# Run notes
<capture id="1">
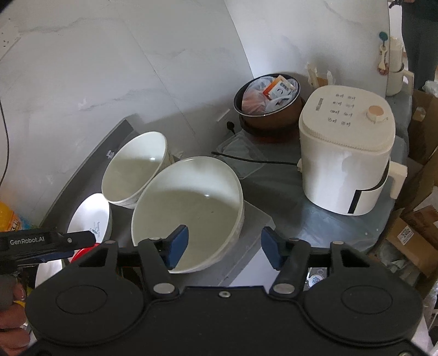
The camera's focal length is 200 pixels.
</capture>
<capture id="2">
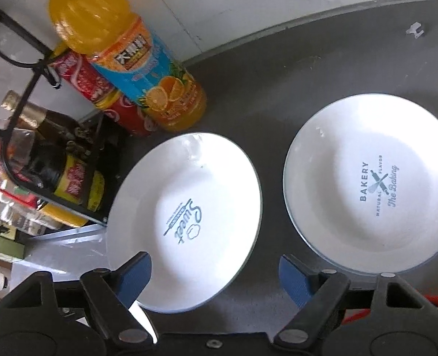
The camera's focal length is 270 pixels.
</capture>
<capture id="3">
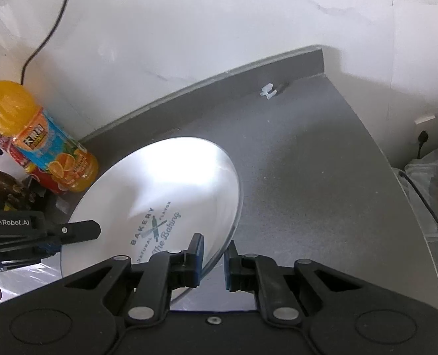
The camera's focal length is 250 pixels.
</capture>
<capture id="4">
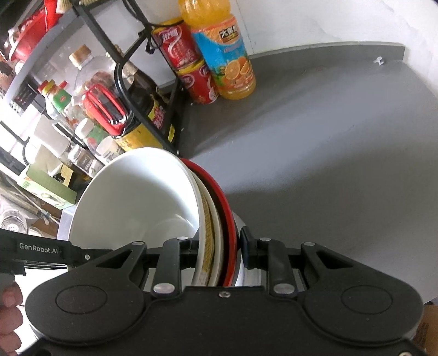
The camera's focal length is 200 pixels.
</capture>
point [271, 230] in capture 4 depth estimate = 10 in
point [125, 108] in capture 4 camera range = 11 in
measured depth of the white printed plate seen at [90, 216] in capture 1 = 16 in
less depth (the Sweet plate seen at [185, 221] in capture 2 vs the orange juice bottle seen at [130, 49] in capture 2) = The orange juice bottle
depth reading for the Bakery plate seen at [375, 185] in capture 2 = 9 in
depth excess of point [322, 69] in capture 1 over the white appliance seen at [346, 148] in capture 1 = 11 in
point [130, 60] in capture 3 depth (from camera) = 13 in
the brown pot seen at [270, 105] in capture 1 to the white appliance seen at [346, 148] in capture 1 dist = 14 in
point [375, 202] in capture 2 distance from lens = 9 in
